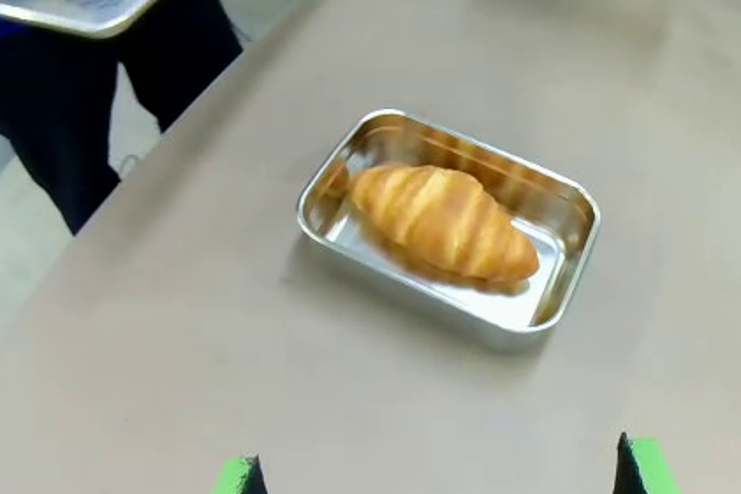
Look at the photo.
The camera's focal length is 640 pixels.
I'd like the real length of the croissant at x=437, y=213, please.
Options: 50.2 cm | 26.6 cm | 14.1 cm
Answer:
14.1 cm
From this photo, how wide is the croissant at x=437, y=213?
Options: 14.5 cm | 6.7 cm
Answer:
6.7 cm
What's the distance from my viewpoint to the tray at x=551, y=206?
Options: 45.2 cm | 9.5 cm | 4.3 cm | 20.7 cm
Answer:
45.2 cm
